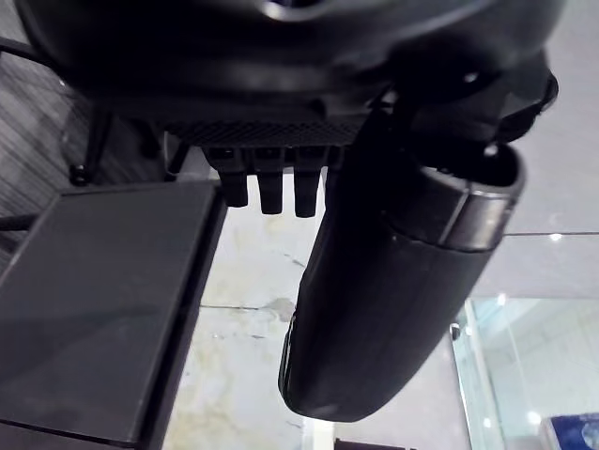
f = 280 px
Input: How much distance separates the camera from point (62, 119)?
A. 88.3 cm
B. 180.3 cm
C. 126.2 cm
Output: A
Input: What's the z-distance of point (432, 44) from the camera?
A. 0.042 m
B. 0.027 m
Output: A
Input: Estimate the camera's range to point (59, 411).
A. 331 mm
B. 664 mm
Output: A
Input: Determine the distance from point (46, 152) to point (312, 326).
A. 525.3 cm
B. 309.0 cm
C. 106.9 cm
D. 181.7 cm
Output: C
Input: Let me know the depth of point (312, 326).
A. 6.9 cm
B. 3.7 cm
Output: A
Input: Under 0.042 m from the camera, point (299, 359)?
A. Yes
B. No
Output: B
